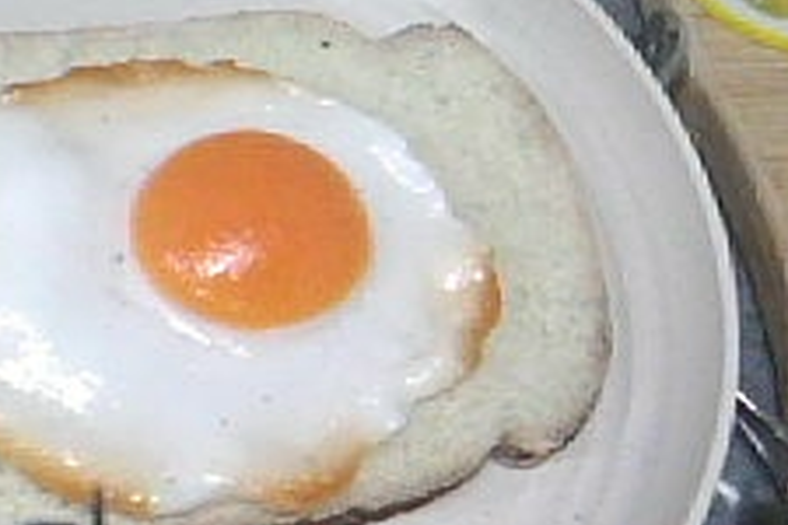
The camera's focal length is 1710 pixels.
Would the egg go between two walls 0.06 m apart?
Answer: no
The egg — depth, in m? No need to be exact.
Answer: 0.29 m
